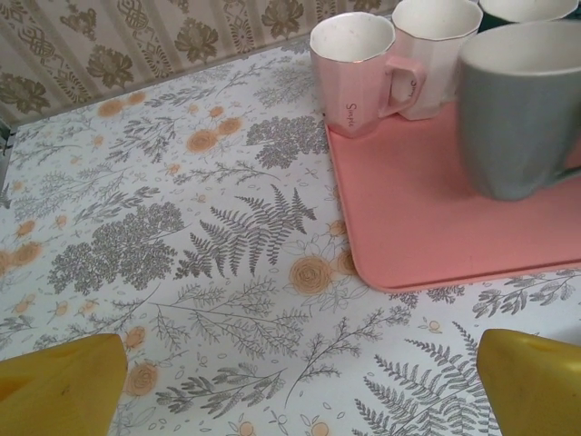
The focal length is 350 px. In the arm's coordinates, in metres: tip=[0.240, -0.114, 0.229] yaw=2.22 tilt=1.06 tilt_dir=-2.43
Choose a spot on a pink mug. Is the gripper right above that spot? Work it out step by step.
Pink mug: at (356, 65)
Where the gripper would land: (333, 422)
Error right in the picture ≈ 0.045 m
Error up in the picture ≈ 0.273 m
Picture right, in the arm's axes = (cos(yaw), sin(yaw)) = (cos(2.22), sin(2.22)) = (-0.605, 0.797)
Picture up, in the arm's axes = (-sin(yaw), cos(yaw)) = (-0.797, -0.605)
Move = error right * picture right + error up * picture up = 0.045 * (-0.605, 0.797) + 0.273 * (-0.797, -0.605) = (-0.245, -0.129) m
Goal = tip + move = (0.240, -0.114) + (-0.245, -0.129) = (-0.005, -0.243) m
Length of the move = sqrt((-0.245)^2 + (-0.129)^2) = 0.277 m
Lined up (within 0.02 m)? 0.277 >= 0.02, so no
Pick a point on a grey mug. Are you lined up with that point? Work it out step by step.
Grey mug: at (519, 91)
Where the gripper would land: (333, 422)
Error right in the picture ≈ 0.133 m
Error up in the picture ≈ 0.162 m
Picture right, in the arm's axes = (cos(yaw), sin(yaw)) = (cos(2.22), sin(2.22)) = (-0.605, 0.797)
Picture up, in the arm's axes = (-sin(yaw), cos(yaw)) = (-0.797, -0.605)
Move = error right * picture right + error up * picture up = 0.133 * (-0.605, 0.797) + 0.162 * (-0.797, -0.605) = (-0.210, 0.008) m
Goal = tip + move = (0.240, -0.114) + (-0.210, 0.008) = (0.030, -0.106) m
Length of the move = sqrt((-0.210)^2 + 0.008^2) = 0.210 m
Lined up (within 0.02 m)? 0.210 >= 0.02, so no
